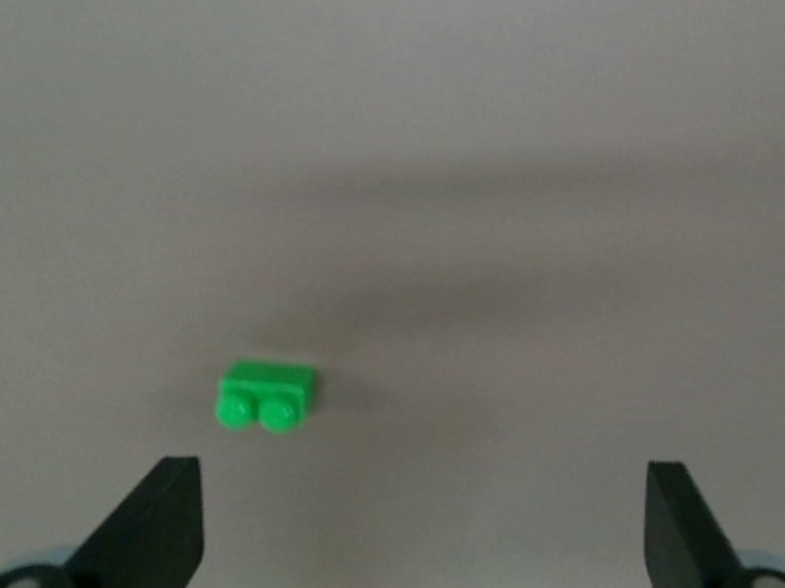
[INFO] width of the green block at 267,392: 2.7 inches.
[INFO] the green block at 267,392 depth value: 22.0 inches.
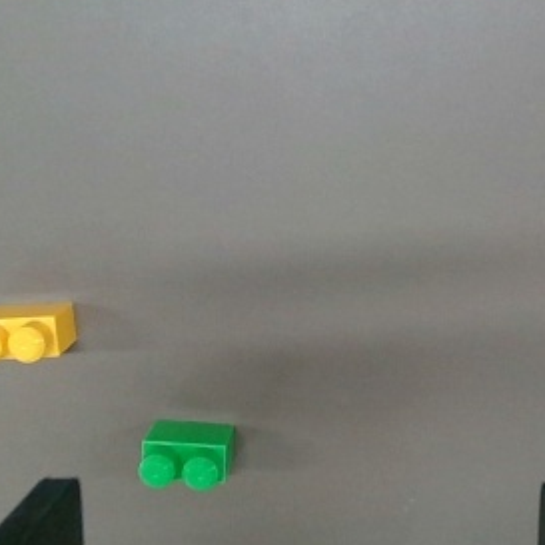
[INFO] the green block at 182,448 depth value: 22.6 inches.
